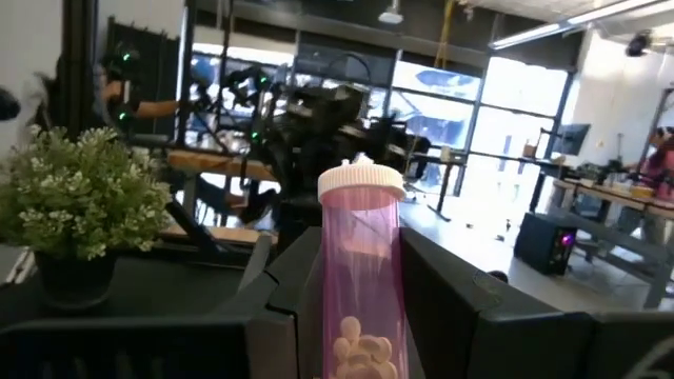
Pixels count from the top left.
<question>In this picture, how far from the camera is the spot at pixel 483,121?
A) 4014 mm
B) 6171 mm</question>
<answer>A</answer>
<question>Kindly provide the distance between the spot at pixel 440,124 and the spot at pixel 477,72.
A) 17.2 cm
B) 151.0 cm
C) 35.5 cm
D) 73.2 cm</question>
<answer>D</answer>
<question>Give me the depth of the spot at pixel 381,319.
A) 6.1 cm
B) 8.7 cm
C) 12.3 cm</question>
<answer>B</answer>
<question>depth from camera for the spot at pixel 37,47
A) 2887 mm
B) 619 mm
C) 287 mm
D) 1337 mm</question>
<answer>A</answer>
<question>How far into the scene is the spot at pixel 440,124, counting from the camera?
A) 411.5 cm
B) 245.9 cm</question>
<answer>A</answer>
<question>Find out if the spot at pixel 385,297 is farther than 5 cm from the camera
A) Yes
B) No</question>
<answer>A</answer>
